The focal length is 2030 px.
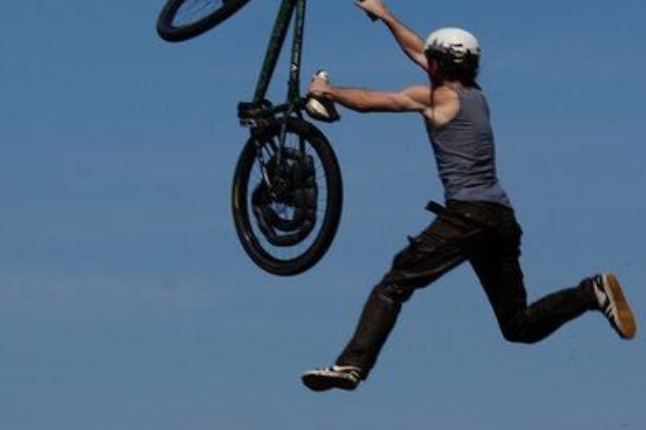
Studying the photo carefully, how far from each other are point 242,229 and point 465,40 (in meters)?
2.75

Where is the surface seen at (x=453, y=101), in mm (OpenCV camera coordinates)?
(942, -816, 14643)

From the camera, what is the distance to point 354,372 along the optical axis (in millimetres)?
14551

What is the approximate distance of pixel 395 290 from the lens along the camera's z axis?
1492 cm

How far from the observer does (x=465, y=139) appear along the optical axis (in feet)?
48.1

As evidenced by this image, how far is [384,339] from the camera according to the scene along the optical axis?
14801 millimetres

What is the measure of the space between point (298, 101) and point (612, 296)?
9.21ft

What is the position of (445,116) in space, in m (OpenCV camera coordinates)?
(0.88, -0.71, 14.60)

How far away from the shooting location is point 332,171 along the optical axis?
15412 millimetres

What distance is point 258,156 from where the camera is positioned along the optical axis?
53.2 ft

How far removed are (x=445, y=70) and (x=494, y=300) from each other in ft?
5.92

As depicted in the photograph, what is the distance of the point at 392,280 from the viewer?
14.9m

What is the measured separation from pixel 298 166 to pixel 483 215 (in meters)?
1.77

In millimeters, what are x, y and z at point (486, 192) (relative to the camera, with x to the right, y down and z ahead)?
(1192, -162, 14798)

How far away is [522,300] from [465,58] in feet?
6.25

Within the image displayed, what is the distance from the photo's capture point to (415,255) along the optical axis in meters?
14.8

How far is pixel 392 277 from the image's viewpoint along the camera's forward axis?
49.0 feet

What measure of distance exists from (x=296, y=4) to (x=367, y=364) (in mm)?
3142
